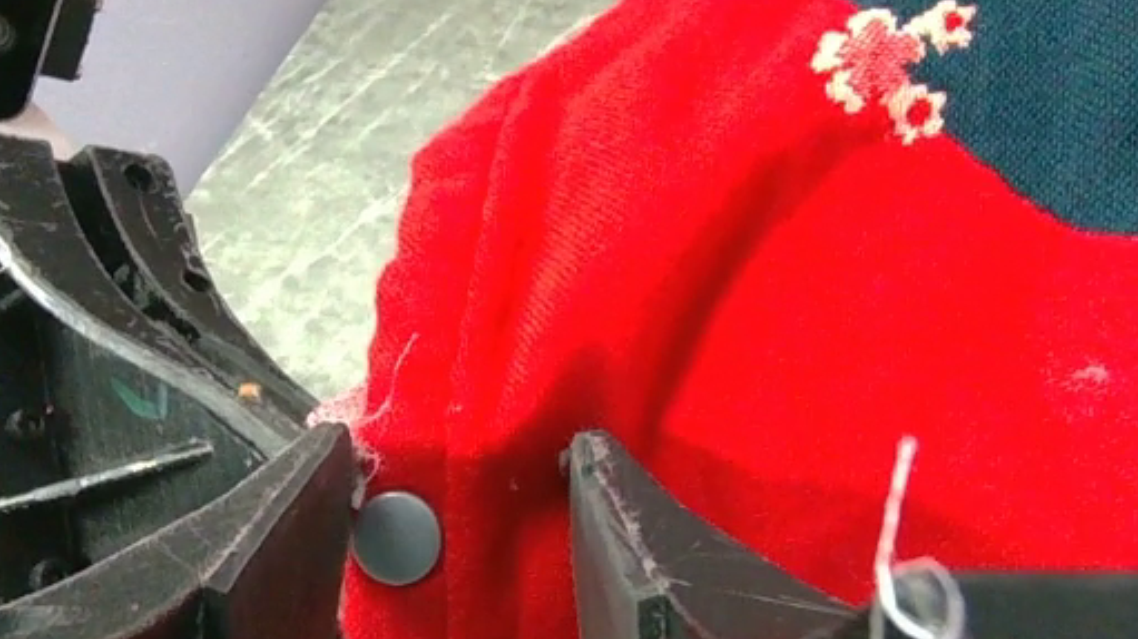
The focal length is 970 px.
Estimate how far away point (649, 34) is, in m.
0.169
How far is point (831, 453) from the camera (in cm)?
14.8
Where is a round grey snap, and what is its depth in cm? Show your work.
Position in the image: (395, 528)
Edges: (396, 493), (396, 584)
Size in pixels = 584 - 493 = 91 px
Real size: about 1.5 cm
Depth = focal length * real size / size in pixels = 970 * 1.5 / 91 = 16.0 cm
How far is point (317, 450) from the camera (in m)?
0.130
